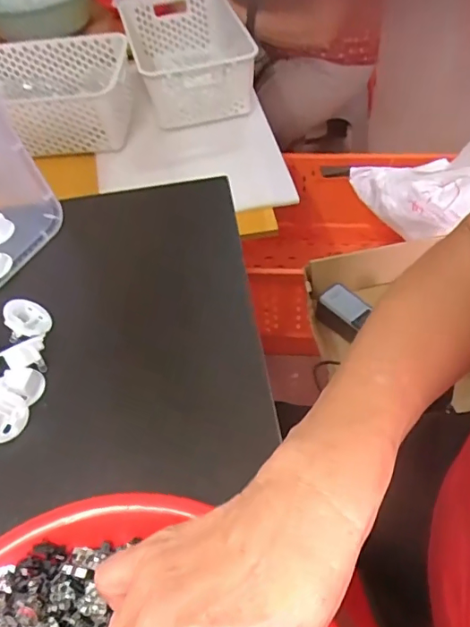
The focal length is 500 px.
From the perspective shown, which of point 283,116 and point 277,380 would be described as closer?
point 277,380

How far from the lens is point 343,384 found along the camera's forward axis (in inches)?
9.57

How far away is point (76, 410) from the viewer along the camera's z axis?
1.815ft

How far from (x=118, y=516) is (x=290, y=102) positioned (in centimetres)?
134.7

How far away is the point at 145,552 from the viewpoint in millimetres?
216

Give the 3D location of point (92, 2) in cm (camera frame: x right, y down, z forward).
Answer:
(-32.3, -70.8, 123.0)

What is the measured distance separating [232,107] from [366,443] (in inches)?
34.58

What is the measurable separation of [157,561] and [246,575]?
1.64 inches

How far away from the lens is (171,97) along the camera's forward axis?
94.5cm

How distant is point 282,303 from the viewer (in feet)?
3.618

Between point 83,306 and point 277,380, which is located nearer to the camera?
point 83,306

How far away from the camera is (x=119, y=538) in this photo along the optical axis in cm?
27.7

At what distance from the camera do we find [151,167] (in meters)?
0.943

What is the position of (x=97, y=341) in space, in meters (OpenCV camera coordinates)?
(-0.143, 0.030, 0.532)

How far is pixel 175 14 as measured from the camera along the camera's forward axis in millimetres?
1076

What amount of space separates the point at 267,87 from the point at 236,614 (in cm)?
141.4

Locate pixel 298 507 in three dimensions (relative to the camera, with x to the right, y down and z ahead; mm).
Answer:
(26, 78, 196)

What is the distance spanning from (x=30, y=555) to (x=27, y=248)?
0.858ft

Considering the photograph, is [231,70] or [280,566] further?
[231,70]

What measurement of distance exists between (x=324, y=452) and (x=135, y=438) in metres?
0.387

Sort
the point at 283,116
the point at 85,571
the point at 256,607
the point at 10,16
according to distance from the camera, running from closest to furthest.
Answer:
1. the point at 256,607
2. the point at 85,571
3. the point at 10,16
4. the point at 283,116

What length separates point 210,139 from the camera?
949 mm

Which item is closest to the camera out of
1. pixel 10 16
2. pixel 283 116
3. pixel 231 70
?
pixel 231 70
